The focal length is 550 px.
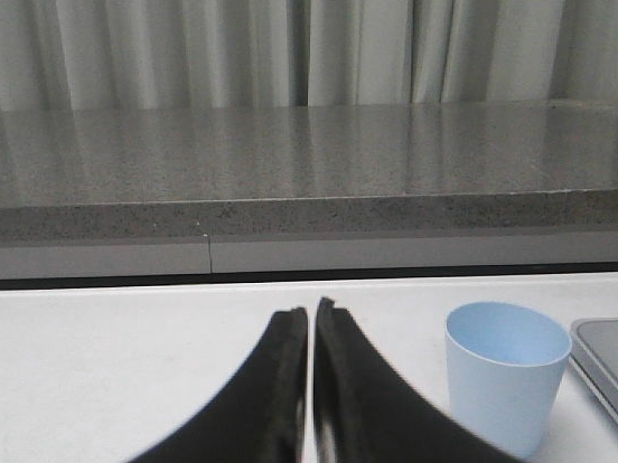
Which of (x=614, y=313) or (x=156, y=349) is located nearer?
(x=156, y=349)

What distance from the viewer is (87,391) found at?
1.418 ft

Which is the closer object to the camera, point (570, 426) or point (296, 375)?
point (296, 375)

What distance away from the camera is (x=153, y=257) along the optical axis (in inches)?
23.30

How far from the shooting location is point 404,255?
0.60m

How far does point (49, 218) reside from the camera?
563 millimetres

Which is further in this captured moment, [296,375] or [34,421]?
[34,421]

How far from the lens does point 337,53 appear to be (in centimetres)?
114.6

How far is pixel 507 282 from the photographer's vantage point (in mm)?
587

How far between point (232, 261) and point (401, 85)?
2.286 ft

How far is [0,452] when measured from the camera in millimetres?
375

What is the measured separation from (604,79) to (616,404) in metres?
1.03

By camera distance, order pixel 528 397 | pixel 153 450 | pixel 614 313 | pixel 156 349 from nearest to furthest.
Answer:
pixel 153 450, pixel 528 397, pixel 156 349, pixel 614 313

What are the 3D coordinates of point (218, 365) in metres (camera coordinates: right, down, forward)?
(-0.075, 0.111, 0.461)

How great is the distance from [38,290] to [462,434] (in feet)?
1.99

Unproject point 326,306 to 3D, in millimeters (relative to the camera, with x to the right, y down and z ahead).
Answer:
(4, 16, 120)

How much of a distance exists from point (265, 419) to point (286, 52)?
1116 mm

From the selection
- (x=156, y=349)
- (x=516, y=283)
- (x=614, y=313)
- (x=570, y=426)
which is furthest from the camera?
(x=516, y=283)

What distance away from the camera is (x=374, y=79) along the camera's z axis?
1149 millimetres

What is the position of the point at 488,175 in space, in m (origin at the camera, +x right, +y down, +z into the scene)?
(0.204, -0.064, 0.623)

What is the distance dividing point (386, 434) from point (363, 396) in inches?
0.42

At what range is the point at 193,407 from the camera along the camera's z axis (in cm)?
41.4

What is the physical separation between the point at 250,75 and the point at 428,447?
117.8 cm
